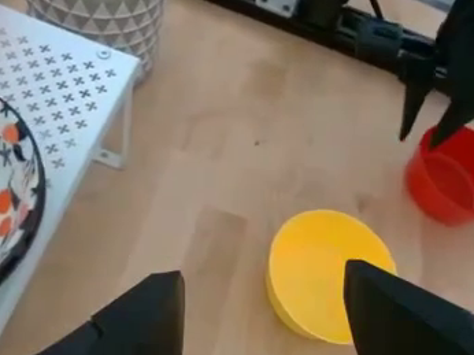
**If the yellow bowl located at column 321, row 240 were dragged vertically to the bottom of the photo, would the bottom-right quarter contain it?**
yes

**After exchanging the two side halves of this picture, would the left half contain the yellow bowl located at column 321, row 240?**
yes

